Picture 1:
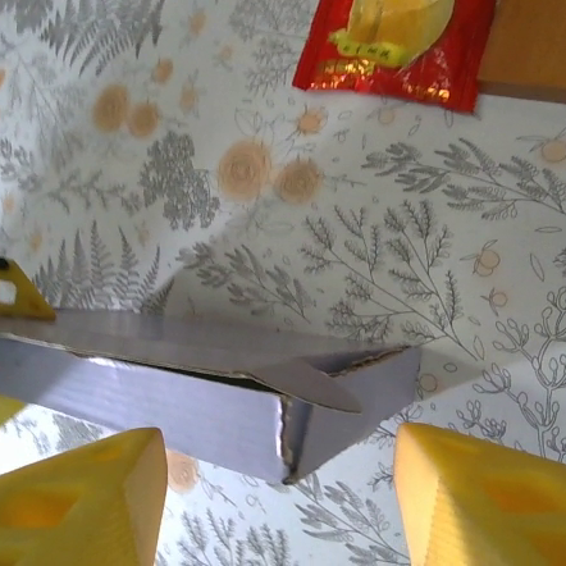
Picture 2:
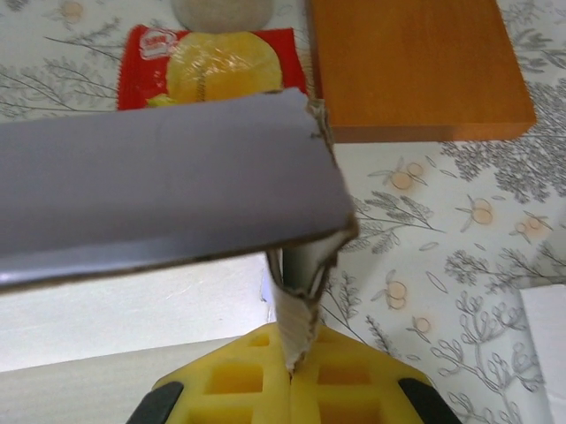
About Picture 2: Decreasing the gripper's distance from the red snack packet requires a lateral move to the left.
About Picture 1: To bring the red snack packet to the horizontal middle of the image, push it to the left.
